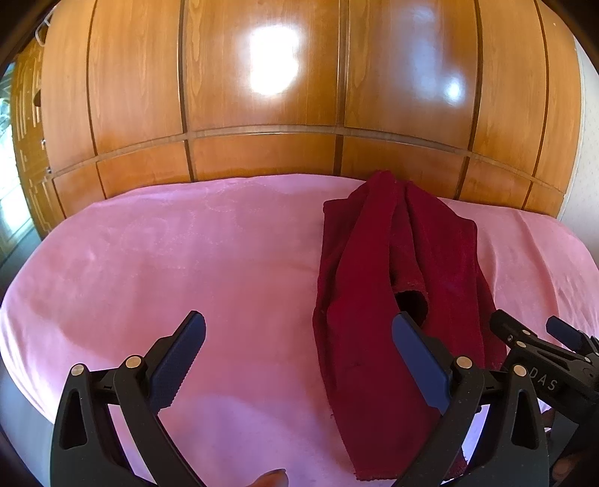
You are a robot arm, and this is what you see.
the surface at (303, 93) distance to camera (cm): 44.7
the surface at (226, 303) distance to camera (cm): 20.9
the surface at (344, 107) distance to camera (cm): 46.3
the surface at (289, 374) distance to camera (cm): 16.5
